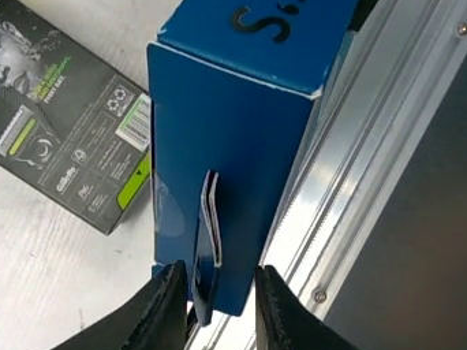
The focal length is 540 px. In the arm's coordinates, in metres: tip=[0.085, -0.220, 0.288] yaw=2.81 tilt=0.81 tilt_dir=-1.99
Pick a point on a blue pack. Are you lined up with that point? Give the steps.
Blue pack: at (242, 60)
Going straight down, the gripper lands at: (222, 270)
Offset right in the picture ~ 0.000 m
Offset up in the picture ~ 0.049 m
Picture right, in the arm's axes = (cos(yaw), sin(yaw)) = (cos(2.81), sin(2.81)) = (-0.946, 0.326)
Picture up, in the arm's axes = (-sin(yaw), cos(yaw)) = (-0.326, -0.946)
Move = offset right * picture right + offset up * picture up = 0.000 * (-0.946, 0.326) + 0.049 * (-0.326, -0.946) = (-0.016, -0.046) m
Goal = tip + move = (0.085, -0.220) + (-0.016, -0.046) = (0.069, -0.266) m
Length of the move = sqrt((-0.016)**2 + (-0.046)**2) = 0.049 m
Lined up (within 0.02 m)? 0.049 >= 0.02, so no
